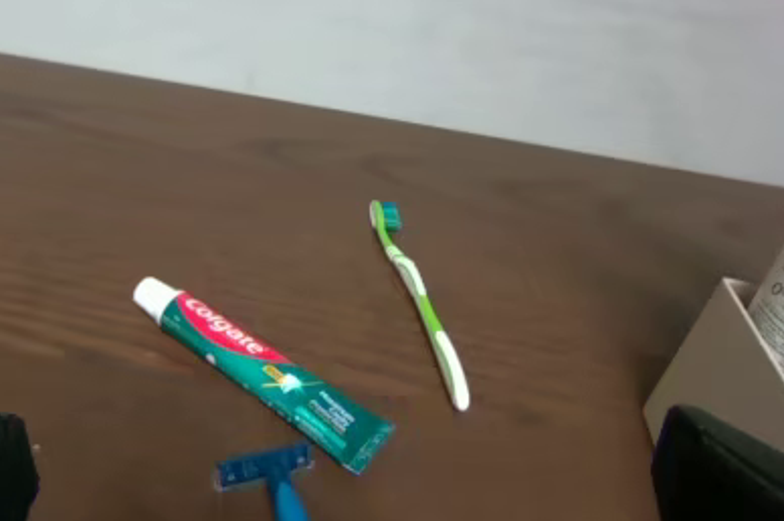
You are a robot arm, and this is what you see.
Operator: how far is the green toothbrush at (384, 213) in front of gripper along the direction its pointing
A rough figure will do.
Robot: 34 cm
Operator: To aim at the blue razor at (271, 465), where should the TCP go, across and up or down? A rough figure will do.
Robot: left by 2 cm, down by 15 cm
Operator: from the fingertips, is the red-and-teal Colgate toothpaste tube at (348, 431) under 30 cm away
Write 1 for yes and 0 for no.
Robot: 1
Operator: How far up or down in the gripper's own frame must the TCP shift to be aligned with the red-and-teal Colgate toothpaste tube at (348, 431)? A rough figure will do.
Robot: down by 14 cm
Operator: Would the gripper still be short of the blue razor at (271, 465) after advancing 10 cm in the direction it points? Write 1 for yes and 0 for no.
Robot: 1
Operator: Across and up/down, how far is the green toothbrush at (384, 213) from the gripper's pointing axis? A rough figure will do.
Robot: right by 4 cm, down by 13 cm
